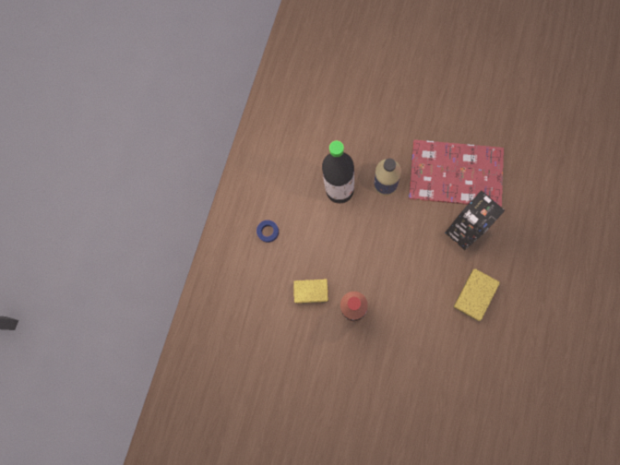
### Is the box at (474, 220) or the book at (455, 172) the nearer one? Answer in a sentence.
The box is nearer the lens.

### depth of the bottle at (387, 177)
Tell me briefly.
Maybe 1.24 m.

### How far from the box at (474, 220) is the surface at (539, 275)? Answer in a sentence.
That's roughly 0.32 m.

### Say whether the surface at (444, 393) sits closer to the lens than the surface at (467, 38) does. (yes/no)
yes

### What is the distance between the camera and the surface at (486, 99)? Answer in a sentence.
The depth is 1.40 m.

